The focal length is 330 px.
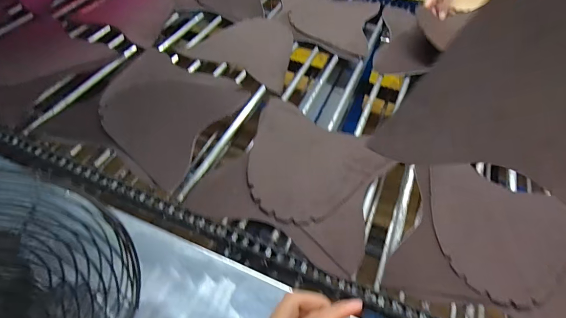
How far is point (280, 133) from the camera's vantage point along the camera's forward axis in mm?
596

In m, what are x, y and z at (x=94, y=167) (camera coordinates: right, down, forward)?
(-0.330, 0.015, 0.578)

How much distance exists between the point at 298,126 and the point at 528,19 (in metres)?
0.362

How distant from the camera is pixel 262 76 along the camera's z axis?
2.456 ft

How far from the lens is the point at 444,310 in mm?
442

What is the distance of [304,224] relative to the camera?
1.675 ft

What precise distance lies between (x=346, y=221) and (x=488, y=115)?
0.829 feet

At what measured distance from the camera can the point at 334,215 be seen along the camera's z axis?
51.9cm

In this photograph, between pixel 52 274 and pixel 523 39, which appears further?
pixel 523 39

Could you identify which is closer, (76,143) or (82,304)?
(82,304)

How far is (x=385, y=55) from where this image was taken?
0.778 meters

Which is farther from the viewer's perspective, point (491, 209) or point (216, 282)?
point (491, 209)

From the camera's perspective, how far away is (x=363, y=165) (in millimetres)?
582

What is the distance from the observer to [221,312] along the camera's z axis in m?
0.419

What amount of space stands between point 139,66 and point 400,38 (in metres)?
0.632

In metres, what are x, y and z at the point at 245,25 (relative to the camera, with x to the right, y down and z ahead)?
(-0.101, -0.356, 0.865)

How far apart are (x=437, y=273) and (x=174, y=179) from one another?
1.443 ft

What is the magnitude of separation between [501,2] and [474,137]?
14.1cm

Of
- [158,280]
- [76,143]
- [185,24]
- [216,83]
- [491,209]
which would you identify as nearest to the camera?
[158,280]

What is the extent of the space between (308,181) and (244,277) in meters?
0.178

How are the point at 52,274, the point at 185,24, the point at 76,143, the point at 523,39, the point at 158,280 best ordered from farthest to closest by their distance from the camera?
the point at 185,24, the point at 76,143, the point at 158,280, the point at 523,39, the point at 52,274

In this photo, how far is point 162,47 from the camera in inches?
31.44

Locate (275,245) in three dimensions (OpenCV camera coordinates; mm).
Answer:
(-11, 131, 495)
